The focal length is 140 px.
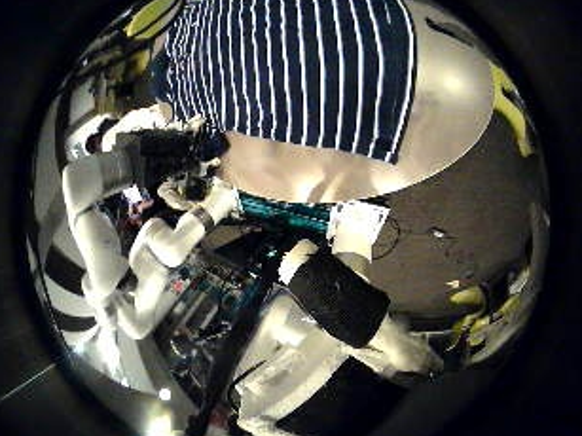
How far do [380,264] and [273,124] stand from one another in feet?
5.537

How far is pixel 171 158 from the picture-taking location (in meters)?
0.197

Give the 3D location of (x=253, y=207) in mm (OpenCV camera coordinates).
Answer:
(-137, -37, 507)

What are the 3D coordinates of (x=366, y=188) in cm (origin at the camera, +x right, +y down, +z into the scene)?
(13.9, -5.3, 24.0)

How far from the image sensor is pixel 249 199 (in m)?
0.489

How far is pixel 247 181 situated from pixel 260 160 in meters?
0.079

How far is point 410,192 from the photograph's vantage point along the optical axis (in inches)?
32.42

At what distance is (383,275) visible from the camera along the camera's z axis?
4.823 feet

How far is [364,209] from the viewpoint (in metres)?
0.322

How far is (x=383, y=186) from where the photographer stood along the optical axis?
22.4 cm

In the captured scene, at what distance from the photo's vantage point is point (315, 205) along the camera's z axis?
1.298ft

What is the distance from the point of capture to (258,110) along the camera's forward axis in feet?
0.728

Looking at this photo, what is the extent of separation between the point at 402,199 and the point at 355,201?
88.3 cm

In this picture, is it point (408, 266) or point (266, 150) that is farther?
point (408, 266)

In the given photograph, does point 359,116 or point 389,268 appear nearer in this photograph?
point 359,116

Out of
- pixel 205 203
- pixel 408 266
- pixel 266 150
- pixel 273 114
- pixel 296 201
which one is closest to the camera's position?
pixel 273 114

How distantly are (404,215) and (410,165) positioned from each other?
1.039 metres

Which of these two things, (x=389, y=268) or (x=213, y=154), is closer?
(x=213, y=154)

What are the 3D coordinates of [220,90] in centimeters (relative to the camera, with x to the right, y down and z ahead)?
(-14.0, -25.9, 20.4)

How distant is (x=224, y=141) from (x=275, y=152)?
141 millimetres

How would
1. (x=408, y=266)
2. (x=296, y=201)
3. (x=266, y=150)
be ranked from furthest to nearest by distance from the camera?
(x=408, y=266) > (x=296, y=201) > (x=266, y=150)

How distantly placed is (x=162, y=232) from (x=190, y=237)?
0.087 meters

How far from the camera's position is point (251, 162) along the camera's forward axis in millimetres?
307
